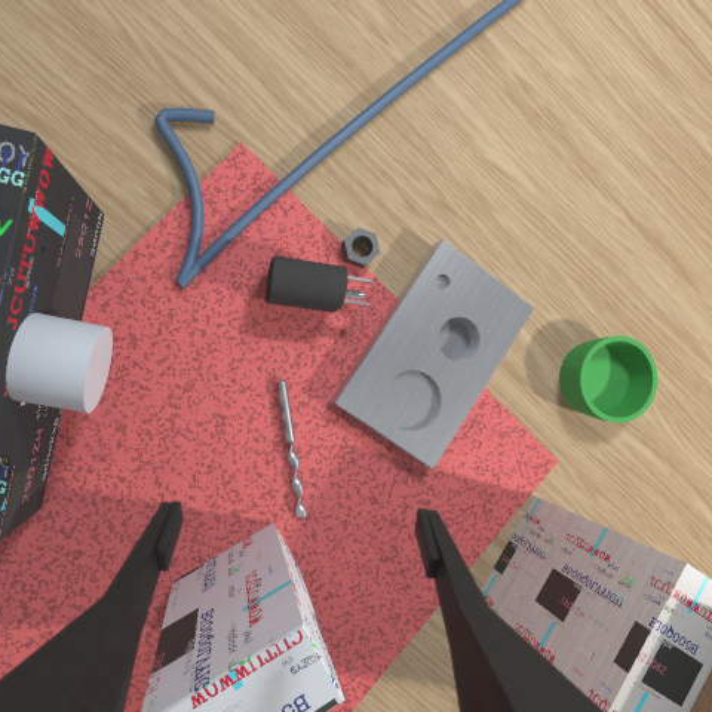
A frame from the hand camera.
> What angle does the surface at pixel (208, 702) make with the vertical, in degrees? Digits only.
90
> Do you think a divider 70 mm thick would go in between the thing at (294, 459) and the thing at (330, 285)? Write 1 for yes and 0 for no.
0
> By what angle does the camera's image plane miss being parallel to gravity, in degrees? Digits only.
75
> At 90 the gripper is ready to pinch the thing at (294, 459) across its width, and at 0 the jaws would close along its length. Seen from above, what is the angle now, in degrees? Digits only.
79
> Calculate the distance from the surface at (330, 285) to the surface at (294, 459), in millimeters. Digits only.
101
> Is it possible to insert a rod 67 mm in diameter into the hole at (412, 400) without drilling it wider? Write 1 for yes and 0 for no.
0
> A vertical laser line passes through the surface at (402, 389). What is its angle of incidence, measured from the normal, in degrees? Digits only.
0
